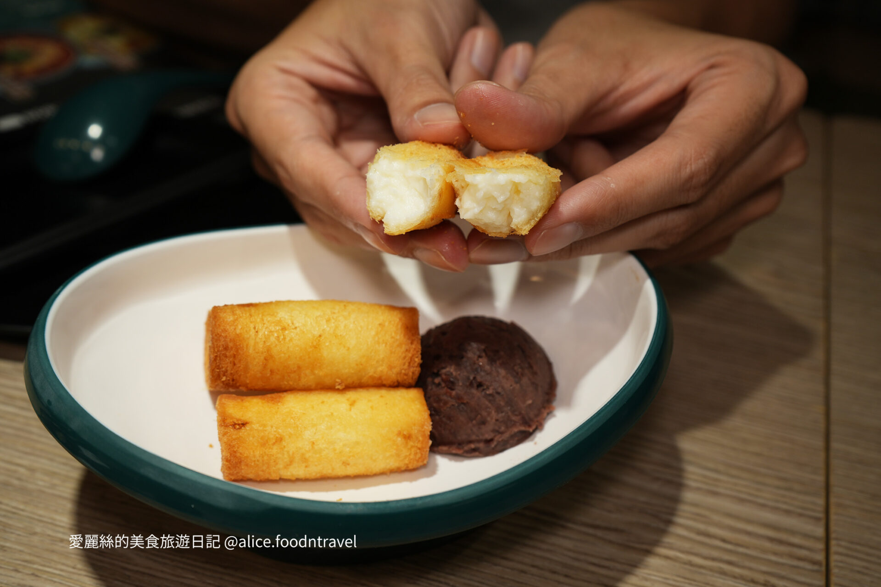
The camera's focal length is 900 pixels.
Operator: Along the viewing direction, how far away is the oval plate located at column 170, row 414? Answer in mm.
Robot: About 280 millimetres from the camera.
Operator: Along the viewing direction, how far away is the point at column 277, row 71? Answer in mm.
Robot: About 344 millimetres from the camera.
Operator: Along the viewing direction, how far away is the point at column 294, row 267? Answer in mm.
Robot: About 327 millimetres from the camera.
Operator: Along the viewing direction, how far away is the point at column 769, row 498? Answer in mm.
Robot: About 295 millimetres from the camera.
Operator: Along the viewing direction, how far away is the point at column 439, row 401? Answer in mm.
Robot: About 286 millimetres from the camera.
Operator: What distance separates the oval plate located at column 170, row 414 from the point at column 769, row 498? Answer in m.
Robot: About 0.195 metres apart.
